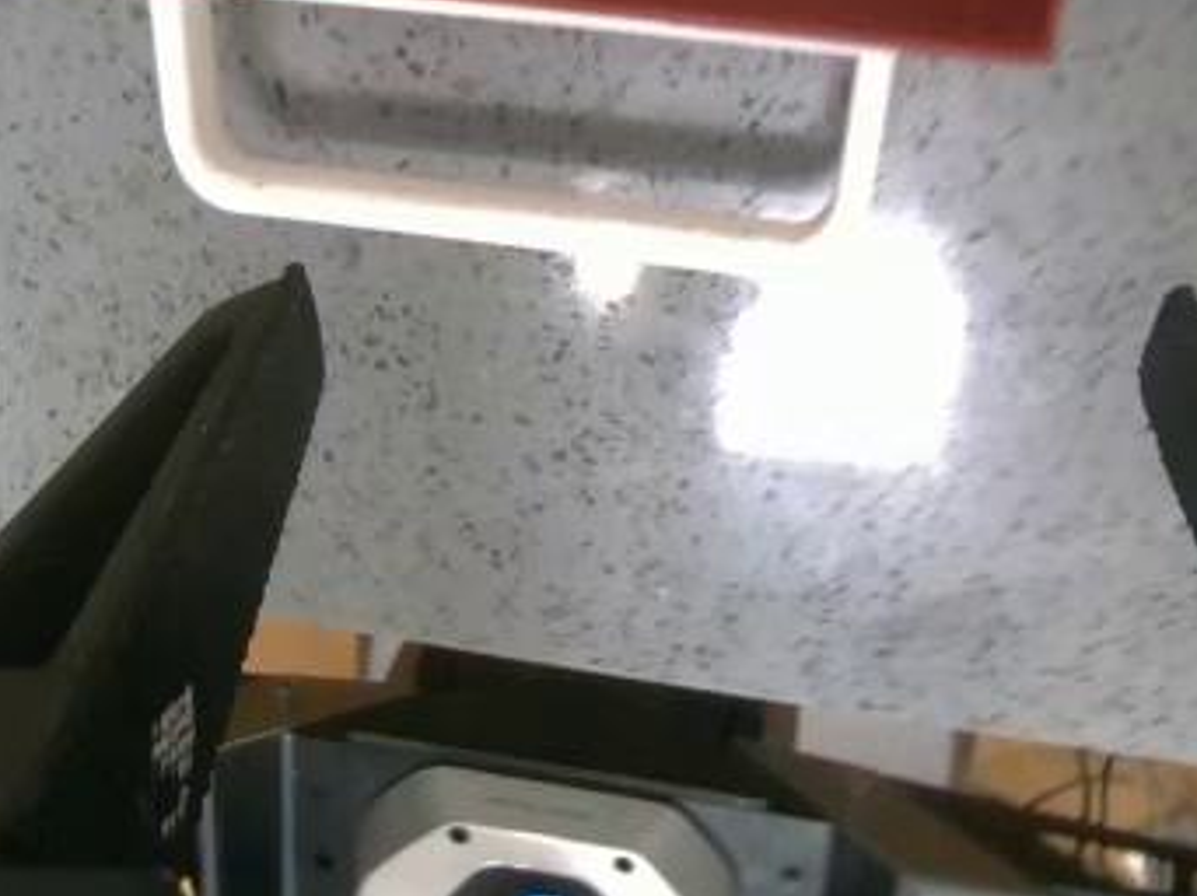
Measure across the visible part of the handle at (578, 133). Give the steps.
Actual span ≈ 14.8 cm
Endpoints: (157, 82), (873, 170)
Apparent span = √((873 - 157)² + (170 - 82)²) = 721 px
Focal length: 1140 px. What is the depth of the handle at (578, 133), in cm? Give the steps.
Depth = focal length × actual span / apparent span = 1140 × 14.8 / 721 = 23.4 cm
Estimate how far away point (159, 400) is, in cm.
10.1
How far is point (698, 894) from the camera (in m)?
0.405
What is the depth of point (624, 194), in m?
0.271
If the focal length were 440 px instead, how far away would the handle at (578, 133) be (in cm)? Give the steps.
Depth = focal length × actual span / apparent span = 440 × 14.8 / 721 = 9.0 cm
